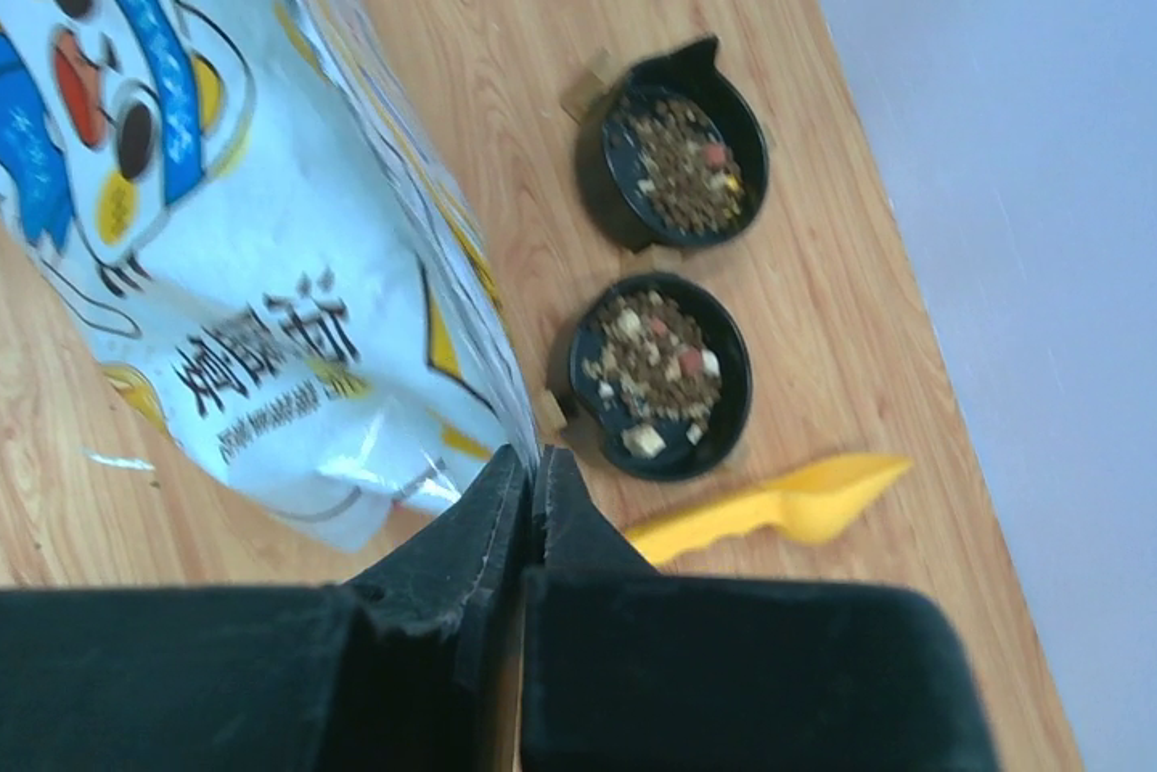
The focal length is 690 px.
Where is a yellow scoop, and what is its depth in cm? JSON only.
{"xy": [809, 502], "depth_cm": 44.0}
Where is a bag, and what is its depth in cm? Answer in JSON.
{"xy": [222, 185], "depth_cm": 18.0}
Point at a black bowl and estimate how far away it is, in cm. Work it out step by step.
Location: (682, 73)
Edges: (635, 65), (702, 246)
Apparent span = √((702 - 635)² + (246 - 65)²) = 193 px
True span ≈ 12.3 cm
Distance from the camera = focal length · true span / apparent span = 690 · 12.3 / 193 = 44.0 cm
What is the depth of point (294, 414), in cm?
20.6
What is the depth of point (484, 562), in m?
0.09
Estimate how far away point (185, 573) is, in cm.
34.1
